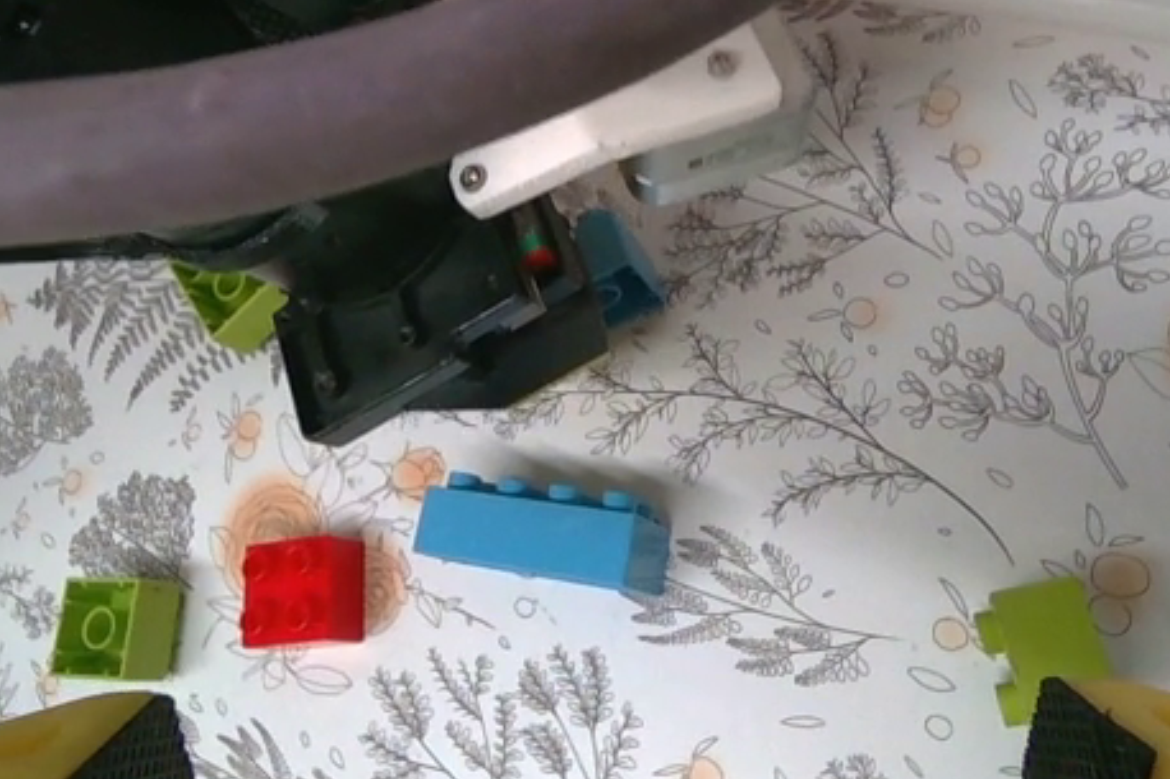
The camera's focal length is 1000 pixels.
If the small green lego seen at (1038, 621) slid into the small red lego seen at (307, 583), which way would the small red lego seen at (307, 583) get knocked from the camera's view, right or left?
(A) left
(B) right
(A)
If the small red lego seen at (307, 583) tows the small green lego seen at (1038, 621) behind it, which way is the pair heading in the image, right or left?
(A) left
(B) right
(A)
